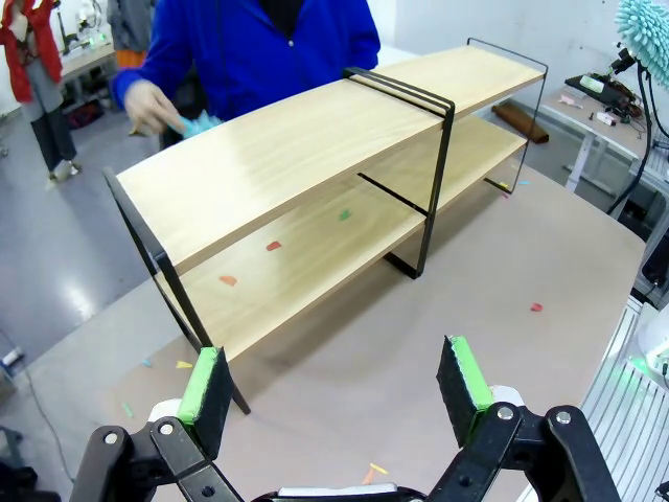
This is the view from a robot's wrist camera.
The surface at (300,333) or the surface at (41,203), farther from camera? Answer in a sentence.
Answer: Of the surface at (300,333) and the surface at (41,203), the more distant from the viewpoint is the surface at (41,203).
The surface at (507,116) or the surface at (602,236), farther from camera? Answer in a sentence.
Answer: Of the surface at (507,116) and the surface at (602,236), the more distant from the viewpoint is the surface at (507,116).
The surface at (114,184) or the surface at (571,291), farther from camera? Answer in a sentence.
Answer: Of the surface at (114,184) and the surface at (571,291), the more distant from the viewpoint is the surface at (571,291).
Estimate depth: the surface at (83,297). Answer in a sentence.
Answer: The photo places the surface at (83,297) at a depth of 1749 mm.
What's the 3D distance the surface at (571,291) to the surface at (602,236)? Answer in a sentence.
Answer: Between the surface at (571,291) and the surface at (602,236), the distance is 246 mm.
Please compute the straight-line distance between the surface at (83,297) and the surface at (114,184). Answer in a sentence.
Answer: A string stretched from the surface at (83,297) to the surface at (114,184) would measure 1792 mm.
